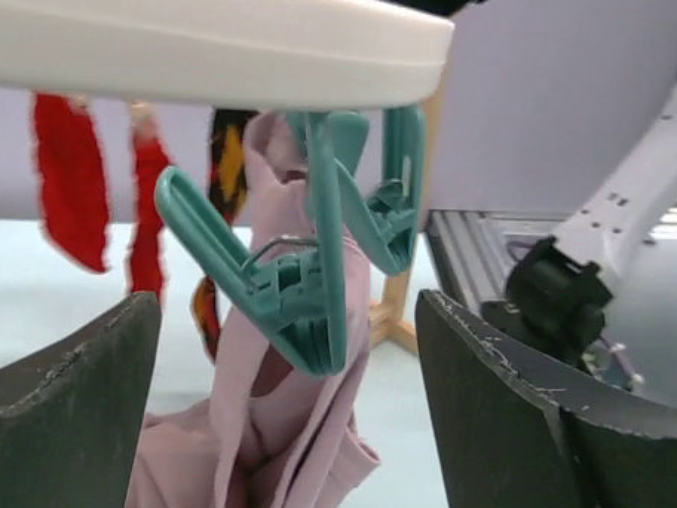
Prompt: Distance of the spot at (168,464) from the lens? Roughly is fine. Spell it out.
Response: eighteen inches

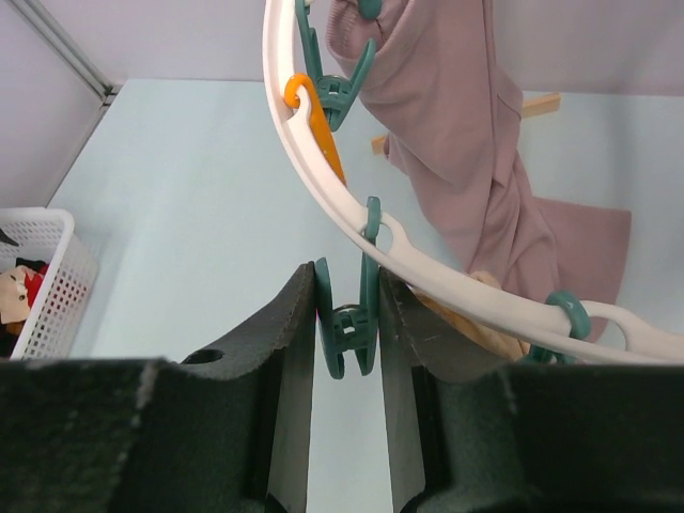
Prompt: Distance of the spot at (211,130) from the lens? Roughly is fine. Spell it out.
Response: twenty-five inches

